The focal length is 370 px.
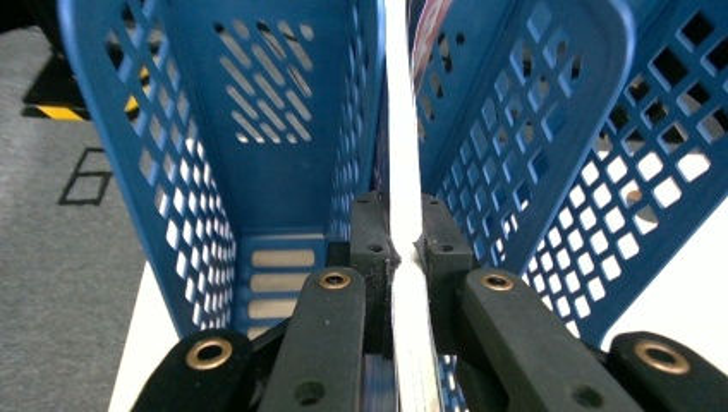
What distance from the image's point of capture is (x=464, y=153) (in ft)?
0.81

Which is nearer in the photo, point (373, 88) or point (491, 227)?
point (373, 88)

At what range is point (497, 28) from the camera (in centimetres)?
19.8

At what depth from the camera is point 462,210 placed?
248 mm

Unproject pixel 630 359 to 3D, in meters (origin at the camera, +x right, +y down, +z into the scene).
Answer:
(0.042, 0.024, 0.057)

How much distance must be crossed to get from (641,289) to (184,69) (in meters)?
0.27

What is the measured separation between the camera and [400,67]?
96 mm

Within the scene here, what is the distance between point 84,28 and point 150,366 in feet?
0.91

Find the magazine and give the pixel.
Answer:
[400, 129]

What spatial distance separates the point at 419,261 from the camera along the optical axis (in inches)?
3.29

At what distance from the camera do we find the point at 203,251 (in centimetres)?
22.0

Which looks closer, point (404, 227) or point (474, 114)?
point (404, 227)

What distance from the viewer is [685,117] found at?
0.19m

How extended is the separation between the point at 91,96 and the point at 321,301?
0.304 ft

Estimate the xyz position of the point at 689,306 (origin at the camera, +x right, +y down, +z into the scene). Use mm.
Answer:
(337, 104, 383)

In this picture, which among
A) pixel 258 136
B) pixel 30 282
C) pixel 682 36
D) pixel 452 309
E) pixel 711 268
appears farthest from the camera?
pixel 30 282

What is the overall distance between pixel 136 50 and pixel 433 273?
13.1cm

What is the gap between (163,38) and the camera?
159 mm
